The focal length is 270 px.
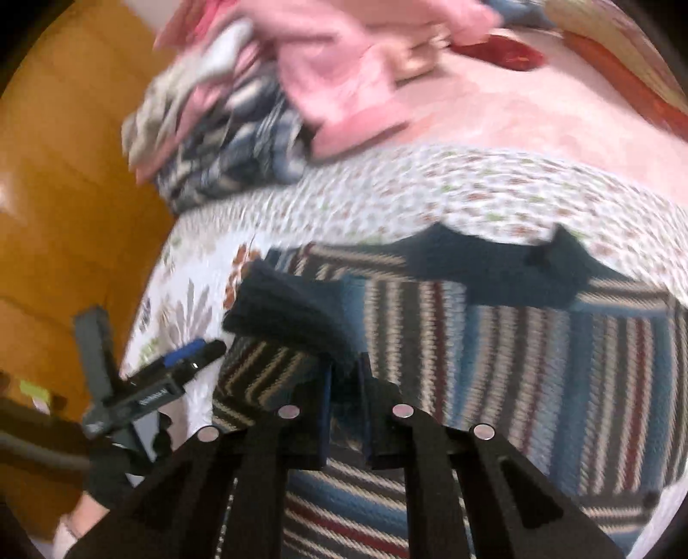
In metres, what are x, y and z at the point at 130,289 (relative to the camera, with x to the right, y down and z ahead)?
(-1.201, -0.021, 1.133)

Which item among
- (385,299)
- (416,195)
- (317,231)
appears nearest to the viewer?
(385,299)

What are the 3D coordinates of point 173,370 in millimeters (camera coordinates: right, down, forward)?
(-129, 59, 163)

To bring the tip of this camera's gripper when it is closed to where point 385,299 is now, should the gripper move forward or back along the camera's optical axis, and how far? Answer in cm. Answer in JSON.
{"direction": "forward", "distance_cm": 9.0}

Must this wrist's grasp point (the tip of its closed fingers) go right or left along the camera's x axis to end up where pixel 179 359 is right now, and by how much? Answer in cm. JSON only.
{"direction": "left", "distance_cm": 13.2}

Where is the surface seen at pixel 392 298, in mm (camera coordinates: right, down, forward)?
(40, 4, 218)

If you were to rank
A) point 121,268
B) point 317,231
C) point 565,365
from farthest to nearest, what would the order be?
point 121,268
point 317,231
point 565,365

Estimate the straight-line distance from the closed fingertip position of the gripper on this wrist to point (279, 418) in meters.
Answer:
0.06

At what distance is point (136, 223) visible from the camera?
114.2cm

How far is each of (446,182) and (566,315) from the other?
0.18 metres

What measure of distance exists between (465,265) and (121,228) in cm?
163.5

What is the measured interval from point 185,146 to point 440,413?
1.789 ft

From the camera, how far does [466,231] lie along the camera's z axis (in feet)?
0.73

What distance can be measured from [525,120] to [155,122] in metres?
0.61

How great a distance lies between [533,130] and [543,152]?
5.5 centimetres

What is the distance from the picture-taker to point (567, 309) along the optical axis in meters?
0.15

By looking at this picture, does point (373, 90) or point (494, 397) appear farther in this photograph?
point (373, 90)

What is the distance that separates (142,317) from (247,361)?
1.261ft

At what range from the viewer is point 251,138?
320 millimetres

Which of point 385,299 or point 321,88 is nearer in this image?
point 385,299

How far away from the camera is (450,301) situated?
0.20m

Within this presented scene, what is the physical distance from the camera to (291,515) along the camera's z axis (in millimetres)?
172

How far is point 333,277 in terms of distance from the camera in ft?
0.83

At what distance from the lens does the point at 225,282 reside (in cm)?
33.5

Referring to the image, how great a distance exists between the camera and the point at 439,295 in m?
0.20

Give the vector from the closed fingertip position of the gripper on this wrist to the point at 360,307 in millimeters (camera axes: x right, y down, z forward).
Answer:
(13, -24, 94)

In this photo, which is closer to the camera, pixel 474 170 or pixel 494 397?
pixel 494 397
